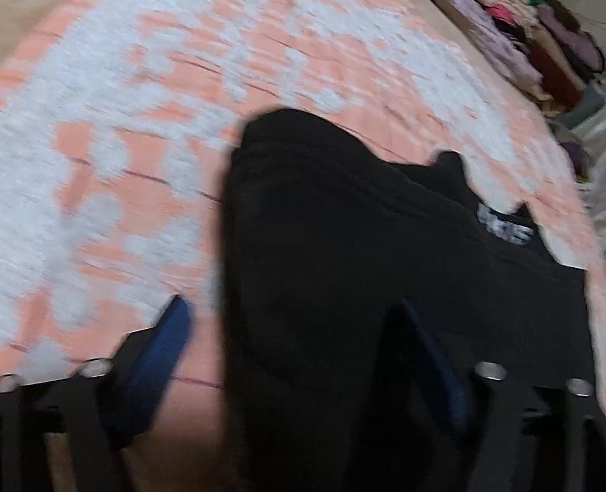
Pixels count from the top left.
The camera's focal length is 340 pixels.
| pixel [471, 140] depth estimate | 12.4 inches |
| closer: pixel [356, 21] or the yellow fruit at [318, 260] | no yellow fruit in this image |
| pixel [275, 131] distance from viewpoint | 4.7 inches |
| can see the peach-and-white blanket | true |
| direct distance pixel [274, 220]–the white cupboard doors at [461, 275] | white cupboard doors not found |
